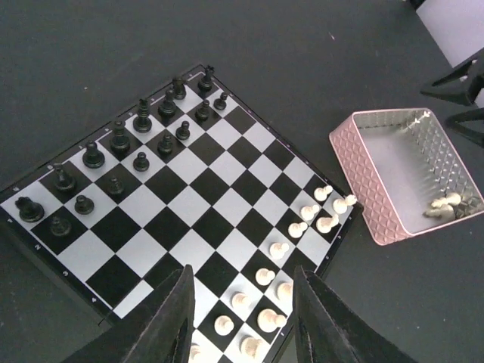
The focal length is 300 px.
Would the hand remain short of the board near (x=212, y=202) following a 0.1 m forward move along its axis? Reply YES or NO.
YES.
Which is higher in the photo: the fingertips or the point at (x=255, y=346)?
The fingertips.
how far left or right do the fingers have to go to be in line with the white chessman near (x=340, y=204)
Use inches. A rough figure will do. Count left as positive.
-4
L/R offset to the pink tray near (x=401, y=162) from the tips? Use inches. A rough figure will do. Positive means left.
-9
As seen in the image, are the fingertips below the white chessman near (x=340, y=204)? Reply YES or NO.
YES.
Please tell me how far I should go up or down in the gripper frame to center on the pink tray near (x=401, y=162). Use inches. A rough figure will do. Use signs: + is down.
4
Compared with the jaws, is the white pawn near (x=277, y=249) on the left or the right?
right
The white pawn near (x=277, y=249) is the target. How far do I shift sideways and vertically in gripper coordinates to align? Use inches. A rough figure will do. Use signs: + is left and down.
-1, 5
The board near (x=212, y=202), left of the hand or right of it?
left
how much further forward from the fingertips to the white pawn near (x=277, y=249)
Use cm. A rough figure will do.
17
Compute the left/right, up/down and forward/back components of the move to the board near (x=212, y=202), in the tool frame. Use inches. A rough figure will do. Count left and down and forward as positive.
1, 3, 8
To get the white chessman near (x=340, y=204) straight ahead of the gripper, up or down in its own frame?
down
